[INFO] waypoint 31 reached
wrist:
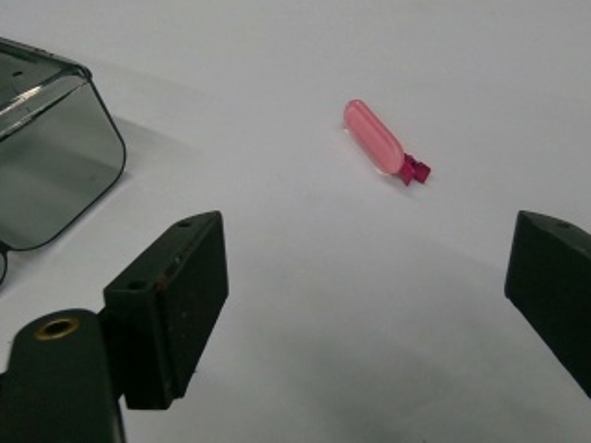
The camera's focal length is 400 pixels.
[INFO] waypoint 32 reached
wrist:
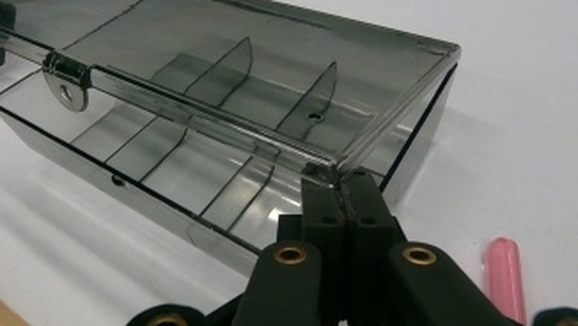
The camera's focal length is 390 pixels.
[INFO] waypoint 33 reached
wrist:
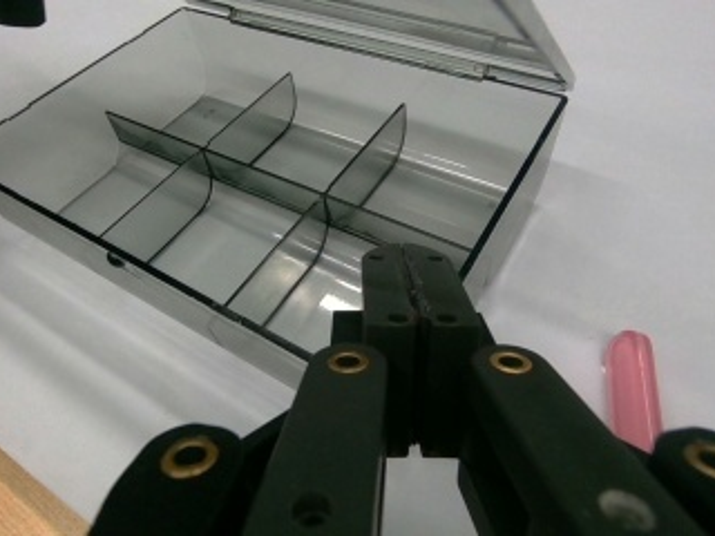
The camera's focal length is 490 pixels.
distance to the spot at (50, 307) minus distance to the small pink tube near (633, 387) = 0.046m.
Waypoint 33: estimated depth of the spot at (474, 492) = 0.073m.
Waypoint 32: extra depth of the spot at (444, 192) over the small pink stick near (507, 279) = 0.038m.
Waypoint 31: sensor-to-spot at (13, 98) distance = 0.139m.
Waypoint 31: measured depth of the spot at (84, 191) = 0.172m.
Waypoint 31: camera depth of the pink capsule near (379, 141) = 0.171m.
